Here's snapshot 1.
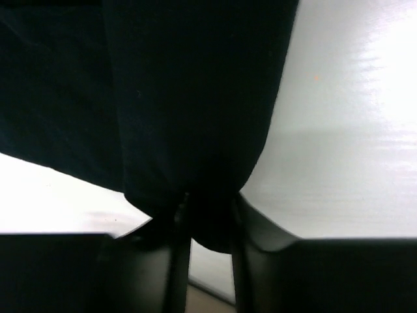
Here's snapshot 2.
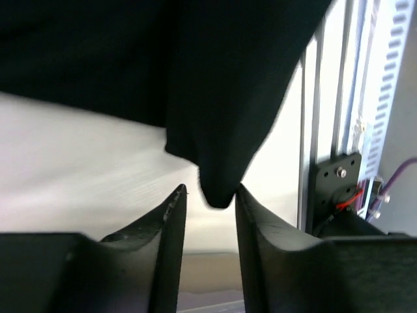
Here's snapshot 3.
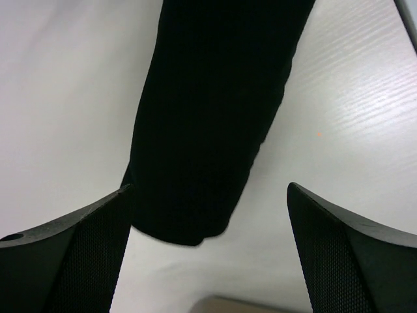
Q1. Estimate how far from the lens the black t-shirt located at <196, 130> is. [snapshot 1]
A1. 12.4cm

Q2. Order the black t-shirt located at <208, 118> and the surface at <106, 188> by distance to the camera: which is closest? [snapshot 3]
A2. The black t-shirt located at <208, 118>

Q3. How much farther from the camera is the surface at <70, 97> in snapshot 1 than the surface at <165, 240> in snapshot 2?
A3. 6.7cm

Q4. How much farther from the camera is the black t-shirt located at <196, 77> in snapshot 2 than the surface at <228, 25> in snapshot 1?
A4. 4.9cm

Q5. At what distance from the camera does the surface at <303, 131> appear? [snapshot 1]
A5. 11.9cm

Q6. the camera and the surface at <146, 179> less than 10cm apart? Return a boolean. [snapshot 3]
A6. False

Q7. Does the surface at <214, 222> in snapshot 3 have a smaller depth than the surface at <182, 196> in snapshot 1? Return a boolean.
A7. False

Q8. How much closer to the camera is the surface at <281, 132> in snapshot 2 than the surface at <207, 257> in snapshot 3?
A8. 5.8cm

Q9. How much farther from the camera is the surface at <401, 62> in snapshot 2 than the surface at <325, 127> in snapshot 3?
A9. 5.6cm

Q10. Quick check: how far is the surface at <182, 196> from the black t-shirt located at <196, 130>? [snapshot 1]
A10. 4.0cm

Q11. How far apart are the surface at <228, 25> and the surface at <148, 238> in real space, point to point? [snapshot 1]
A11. 8.1cm

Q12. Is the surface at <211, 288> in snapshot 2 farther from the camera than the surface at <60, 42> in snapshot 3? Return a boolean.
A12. False

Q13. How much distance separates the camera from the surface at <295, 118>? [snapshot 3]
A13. 21.9cm

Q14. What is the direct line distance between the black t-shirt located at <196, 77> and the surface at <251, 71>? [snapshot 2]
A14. 3.6cm

